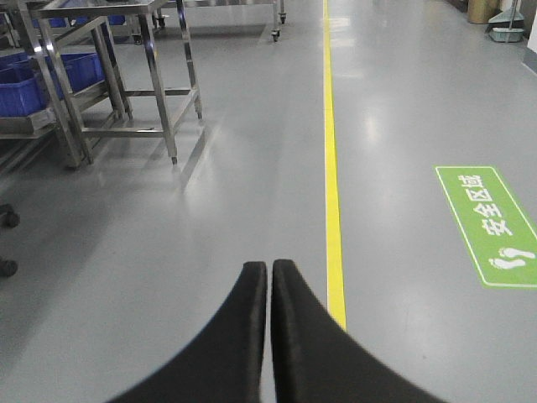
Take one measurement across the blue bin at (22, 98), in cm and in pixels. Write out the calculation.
Real span ≈ 16.9 cm
Endpoints: (22, 79), (22, 116)
Span in the image = 116 - 79 = 37 px
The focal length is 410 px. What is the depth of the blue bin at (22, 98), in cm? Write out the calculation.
Depth = focal length * real span / span in the image = 410 * 16.9 / 37 = 187.3 cm
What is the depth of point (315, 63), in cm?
342.7
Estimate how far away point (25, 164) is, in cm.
226.4
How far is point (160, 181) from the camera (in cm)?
204.1
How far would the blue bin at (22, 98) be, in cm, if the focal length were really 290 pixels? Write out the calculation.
Depth = focal length * real span / span in the image = 290 * 16.9 / 37 = 132.5 cm
